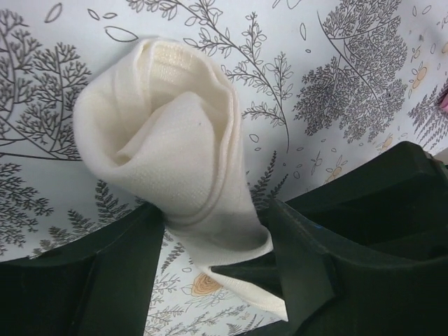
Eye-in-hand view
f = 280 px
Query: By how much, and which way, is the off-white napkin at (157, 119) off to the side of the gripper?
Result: left 21 millimeters
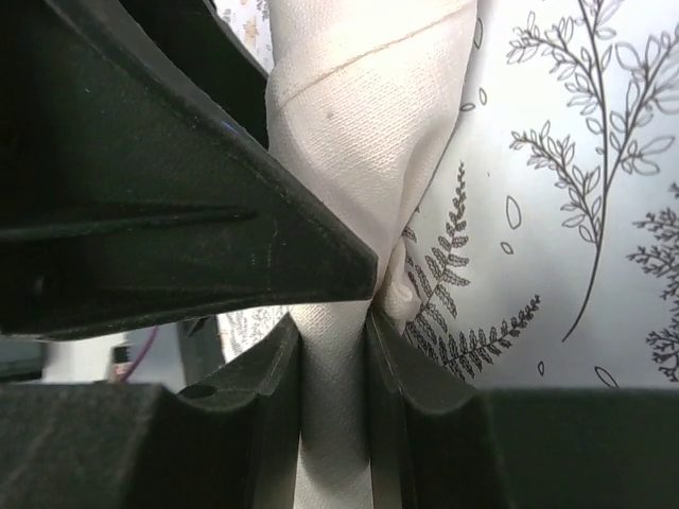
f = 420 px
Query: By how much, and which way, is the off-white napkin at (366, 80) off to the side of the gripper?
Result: right 8 millimeters
